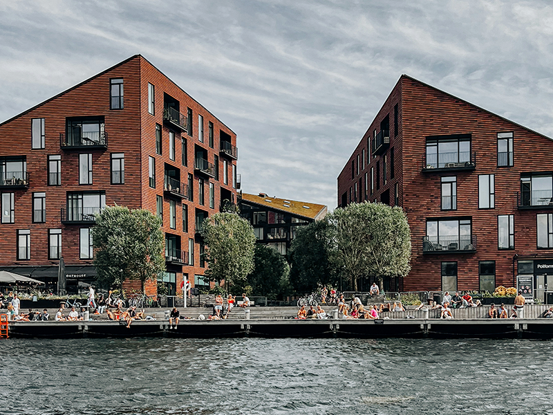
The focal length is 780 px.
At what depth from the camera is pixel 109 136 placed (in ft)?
213

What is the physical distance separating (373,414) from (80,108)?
161ft

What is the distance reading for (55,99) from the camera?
217 feet

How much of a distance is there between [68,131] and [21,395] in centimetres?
4292

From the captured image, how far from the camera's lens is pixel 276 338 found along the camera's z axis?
44.4 metres

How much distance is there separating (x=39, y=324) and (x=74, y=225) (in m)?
19.2

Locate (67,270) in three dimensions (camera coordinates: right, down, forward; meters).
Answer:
(-16.88, 5.11, 63.11)

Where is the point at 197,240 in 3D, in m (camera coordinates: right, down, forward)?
(-7.90, 3.28, 78.04)

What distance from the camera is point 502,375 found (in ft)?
97.5

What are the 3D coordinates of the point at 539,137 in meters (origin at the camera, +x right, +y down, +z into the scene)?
(20.99, -5.54, 62.49)

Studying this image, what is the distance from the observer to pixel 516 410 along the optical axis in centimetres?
2325

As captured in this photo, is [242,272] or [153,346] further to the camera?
[242,272]

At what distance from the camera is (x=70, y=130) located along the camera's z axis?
2599 inches

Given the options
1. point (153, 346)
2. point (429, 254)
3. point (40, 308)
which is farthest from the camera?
point (429, 254)

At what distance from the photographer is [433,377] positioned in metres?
29.2

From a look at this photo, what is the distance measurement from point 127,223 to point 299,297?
17.6 m

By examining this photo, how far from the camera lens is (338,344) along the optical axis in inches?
1605

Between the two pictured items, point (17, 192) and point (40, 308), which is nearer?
point (40, 308)

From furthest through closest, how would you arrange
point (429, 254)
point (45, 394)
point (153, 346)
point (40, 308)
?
1. point (429, 254)
2. point (40, 308)
3. point (153, 346)
4. point (45, 394)

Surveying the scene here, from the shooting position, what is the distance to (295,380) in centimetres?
2902

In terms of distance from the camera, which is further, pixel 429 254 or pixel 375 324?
pixel 429 254

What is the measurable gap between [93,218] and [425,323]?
3151 centimetres

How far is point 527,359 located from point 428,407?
12.3 metres
